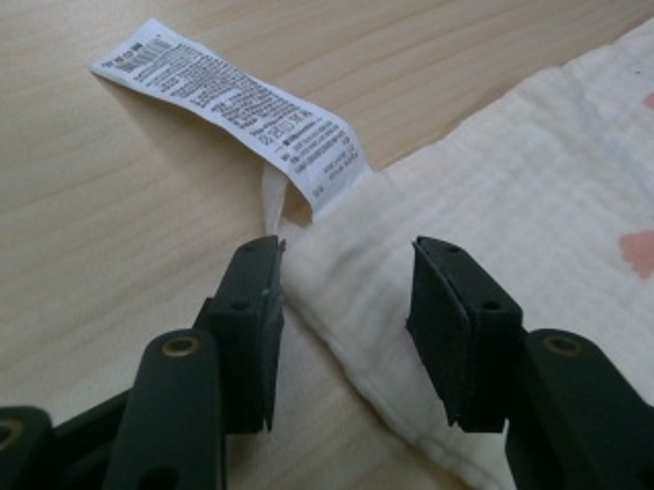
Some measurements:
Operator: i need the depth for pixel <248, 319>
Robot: The distance between the lens and pixel <248, 319> is 7.0 centimeters.
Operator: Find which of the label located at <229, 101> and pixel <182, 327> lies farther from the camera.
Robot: Comparing how far the label located at <229, 101> and pixel <182, 327> are from the camera, the farther is the label located at <229, 101>.
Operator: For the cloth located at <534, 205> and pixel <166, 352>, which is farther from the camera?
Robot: Of the two, the cloth located at <534, 205> and pixel <166, 352>, the farther is the cloth located at <534, 205>.
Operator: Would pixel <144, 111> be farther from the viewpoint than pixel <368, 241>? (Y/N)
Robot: Y
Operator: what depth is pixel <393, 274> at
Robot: From the lens, pixel <393, 274> is about 10.6 centimeters away.
